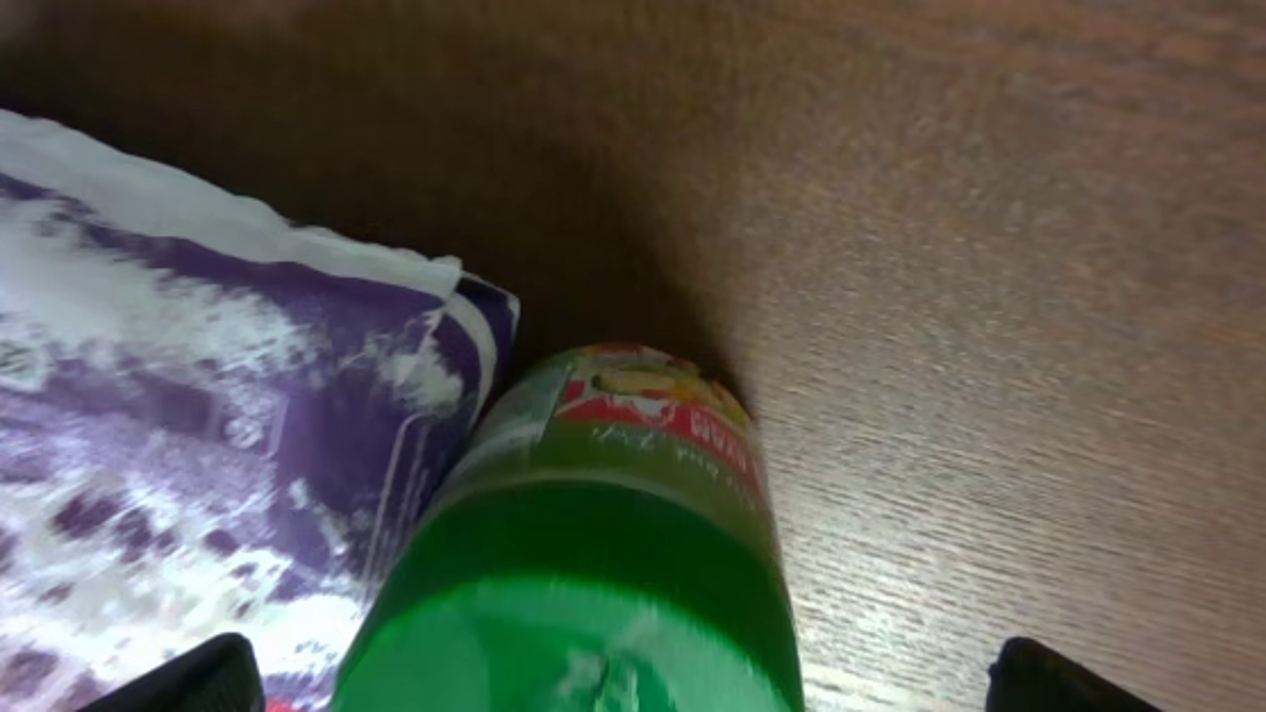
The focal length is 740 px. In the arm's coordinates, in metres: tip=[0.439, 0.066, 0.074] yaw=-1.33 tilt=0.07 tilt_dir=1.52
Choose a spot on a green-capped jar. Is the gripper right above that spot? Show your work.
Green-capped jar: pixel (569, 685)
Spot straight below the gripper: (614, 677)
Offset right in the image ~ -0.005 m
Offset up in the image ~ 0.001 m
Image right, in the arm's axes = (cos(yaw), sin(yaw)) = (cos(-1.33), sin(-1.33)) = (0.238, -0.971)
Image up, in the arm's axes = (-sin(yaw), cos(yaw)) = (0.971, 0.238)
Move = offset right * image right + offset up * image up = -0.005 * (0.238, -0.971) + 0.001 * (0.971, 0.238) = (0.000, 0.005) m
Target = tip + move = (0.439, 0.066) + (0.000, 0.005) = (0.439, 0.071) m
Distance to move = sqrt(0.000**2 + 0.005**2) = 0.005 m
Lined up (within 0.02 m)? 0.005 < 0.02, so yes
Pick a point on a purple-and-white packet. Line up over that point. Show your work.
Purple-and-white packet: pixel (196, 374)
Spot straight below the gripper: (614, 677)
Offset right in the image ~ -0.067 m
Offset up in the image ~ 0.030 m
Image right, in the arm's axes = (cos(yaw), sin(yaw)) = (cos(-1.33), sin(-1.33)) = (0.238, -0.971)
Image up, in the arm's axes = (-sin(yaw), cos(yaw)) = (0.971, 0.238)
Move = offset right * image right + offset up * image up = -0.067 * (0.238, -0.971) + 0.030 * (0.971, 0.238) = (0.013, 0.072) m
Target = tip + move = (0.439, 0.066) + (0.013, 0.072) = (0.452, 0.138) m
Distance to move = sqrt(0.013**2 + 0.072**2) = 0.073 m
Lined up to begin with (within 0.02 m)? 0.073 >= 0.02, so no
